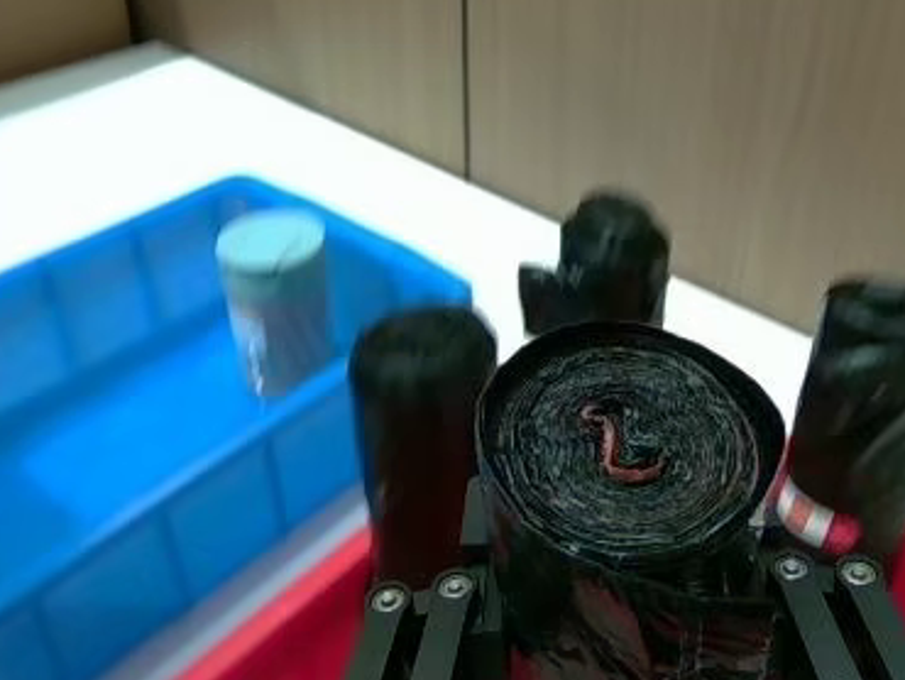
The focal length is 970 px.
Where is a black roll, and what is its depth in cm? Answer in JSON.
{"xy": [629, 446], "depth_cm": 13.6}
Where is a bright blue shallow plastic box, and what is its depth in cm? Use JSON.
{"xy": [47, 475], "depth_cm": 42.6}
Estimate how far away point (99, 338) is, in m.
0.480
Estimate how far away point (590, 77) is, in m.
0.575
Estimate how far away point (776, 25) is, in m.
0.487
